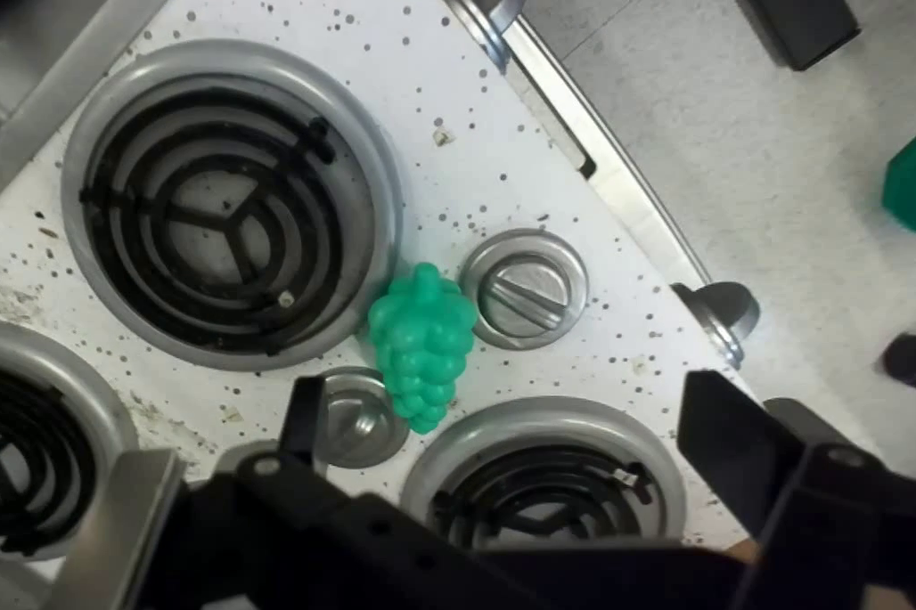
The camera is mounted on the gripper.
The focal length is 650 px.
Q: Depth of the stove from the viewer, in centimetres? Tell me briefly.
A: Estimated at 26.2 centimeters.
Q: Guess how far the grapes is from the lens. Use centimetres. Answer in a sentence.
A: The camera is 24.8 centimeters from the grapes.
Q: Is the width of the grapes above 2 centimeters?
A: Yep
